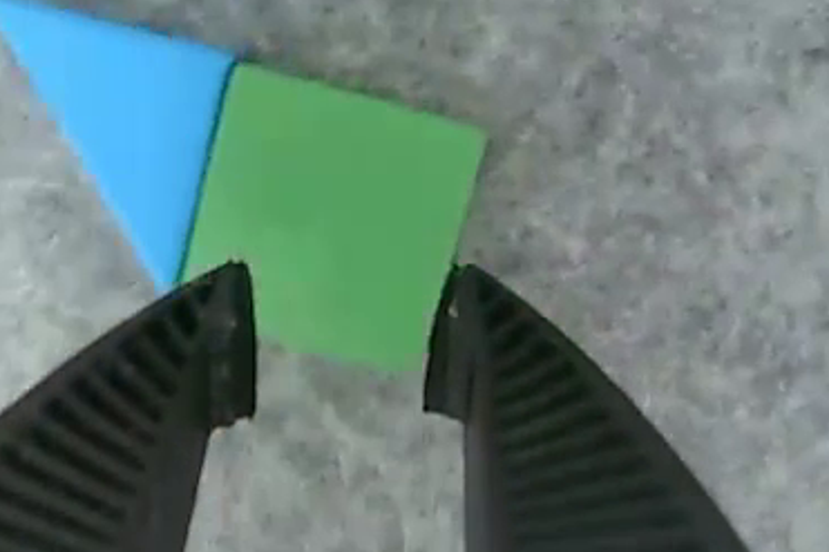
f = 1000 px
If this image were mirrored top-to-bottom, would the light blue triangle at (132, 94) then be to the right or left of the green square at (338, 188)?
left
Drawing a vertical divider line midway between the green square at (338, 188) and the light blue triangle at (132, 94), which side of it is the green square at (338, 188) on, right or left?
right
